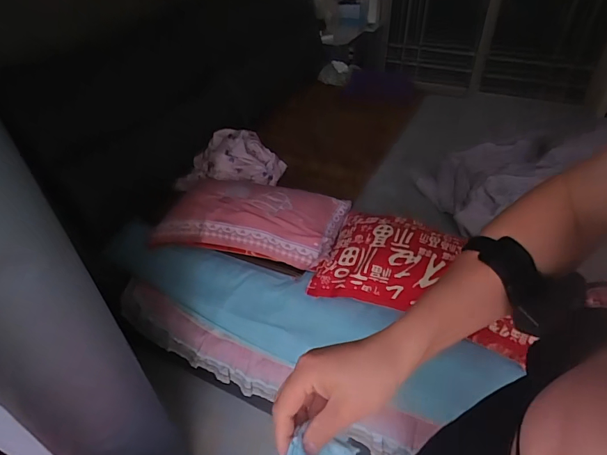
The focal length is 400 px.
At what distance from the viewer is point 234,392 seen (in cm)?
143.2

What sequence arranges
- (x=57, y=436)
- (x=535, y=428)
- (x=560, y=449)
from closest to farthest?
(x=560, y=449)
(x=535, y=428)
(x=57, y=436)

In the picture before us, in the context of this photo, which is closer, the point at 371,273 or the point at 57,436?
the point at 57,436

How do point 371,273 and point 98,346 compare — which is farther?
point 371,273

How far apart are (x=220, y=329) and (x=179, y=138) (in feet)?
3.546

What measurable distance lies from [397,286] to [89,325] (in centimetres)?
78.8

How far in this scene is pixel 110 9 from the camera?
1585 mm

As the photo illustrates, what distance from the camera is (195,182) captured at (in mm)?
1758

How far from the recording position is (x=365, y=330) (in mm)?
1202

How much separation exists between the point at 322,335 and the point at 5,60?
5.548ft

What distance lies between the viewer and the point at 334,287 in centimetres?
122.5

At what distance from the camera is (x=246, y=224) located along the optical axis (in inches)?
54.75

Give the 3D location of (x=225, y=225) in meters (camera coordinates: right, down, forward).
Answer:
(-0.271, -0.006, 1.399)

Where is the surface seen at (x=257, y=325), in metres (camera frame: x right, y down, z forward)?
(-0.141, 0.303, 1.237)

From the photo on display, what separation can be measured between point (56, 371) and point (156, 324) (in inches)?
24.77

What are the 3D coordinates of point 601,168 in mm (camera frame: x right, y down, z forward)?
(251, -50, 336)

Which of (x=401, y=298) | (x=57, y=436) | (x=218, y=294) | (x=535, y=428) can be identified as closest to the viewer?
(x=535, y=428)

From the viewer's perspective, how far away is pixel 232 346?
4.099ft

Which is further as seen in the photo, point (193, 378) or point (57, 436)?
point (193, 378)

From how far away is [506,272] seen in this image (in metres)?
0.370

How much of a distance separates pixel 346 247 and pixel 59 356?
81.7 centimetres

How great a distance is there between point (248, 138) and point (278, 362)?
1.065 m

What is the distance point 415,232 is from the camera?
126.7cm
